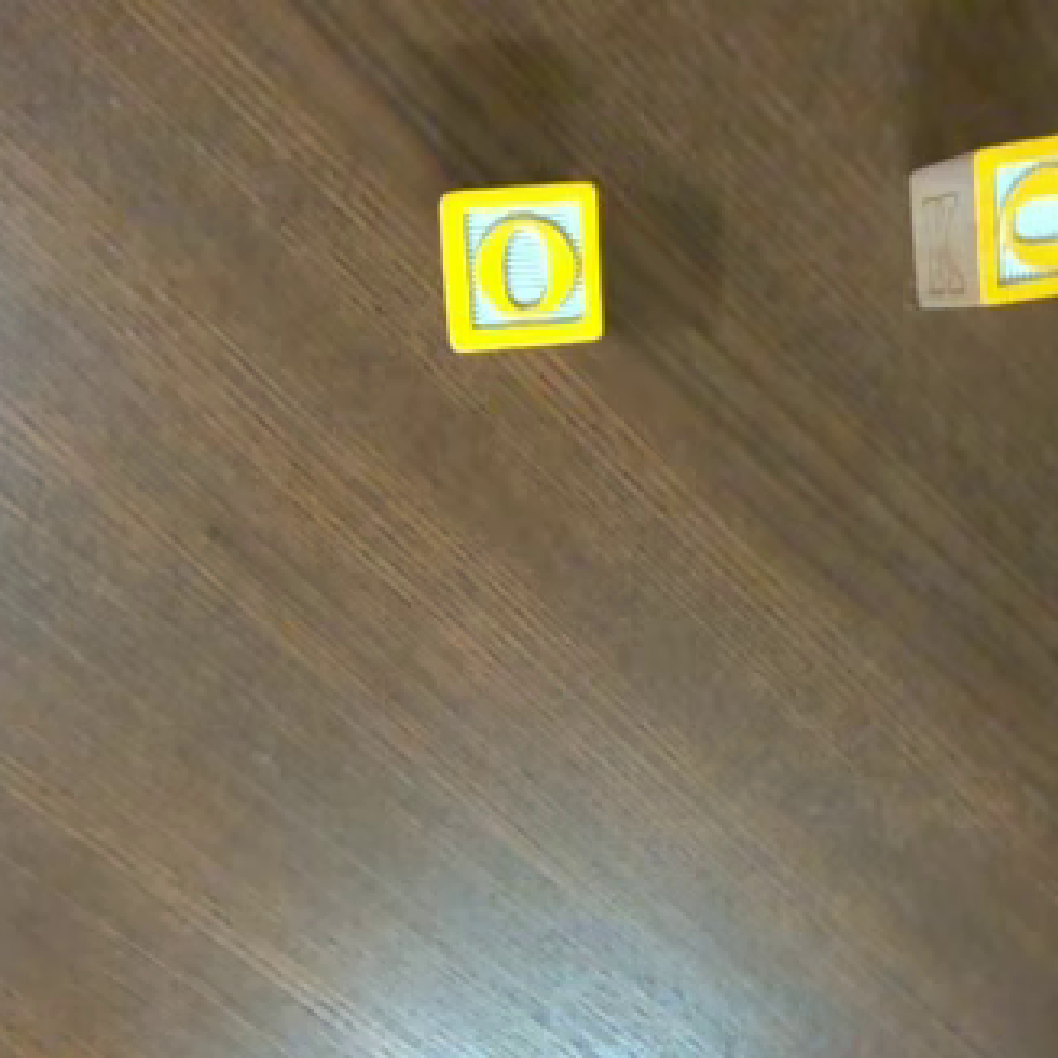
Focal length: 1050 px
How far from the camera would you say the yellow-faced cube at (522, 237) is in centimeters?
20.5
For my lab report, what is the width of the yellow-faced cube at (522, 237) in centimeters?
3.1
